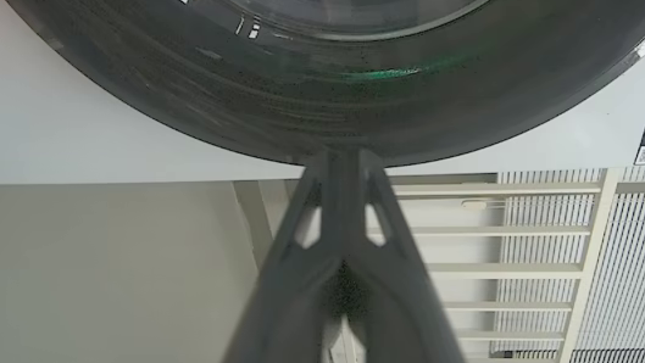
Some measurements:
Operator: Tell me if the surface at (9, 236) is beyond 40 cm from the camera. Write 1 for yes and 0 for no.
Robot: 1
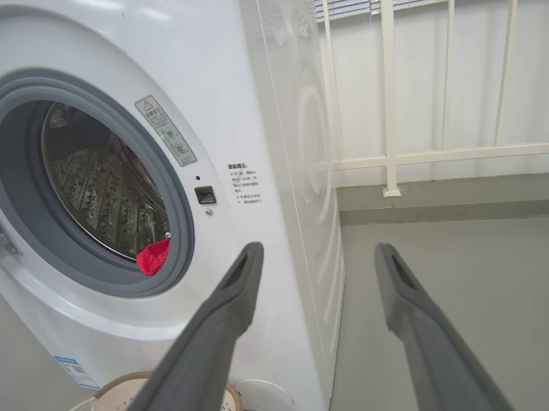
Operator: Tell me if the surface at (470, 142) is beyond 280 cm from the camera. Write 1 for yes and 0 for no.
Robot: 0
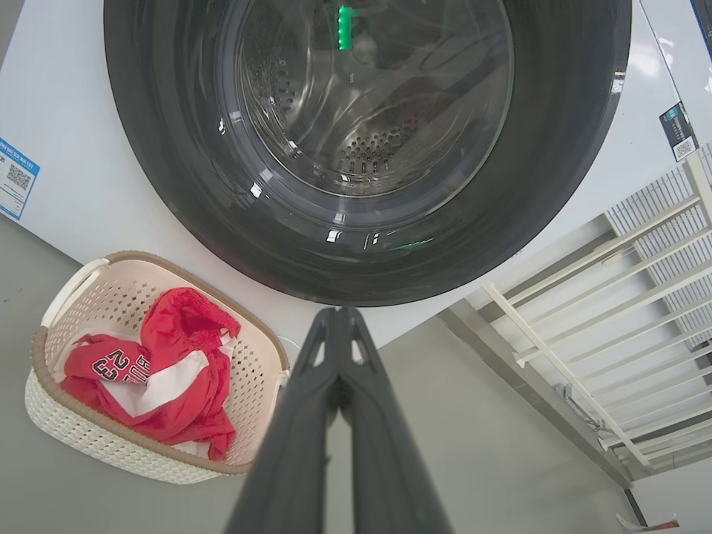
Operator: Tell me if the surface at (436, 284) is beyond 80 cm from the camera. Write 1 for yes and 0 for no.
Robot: 0
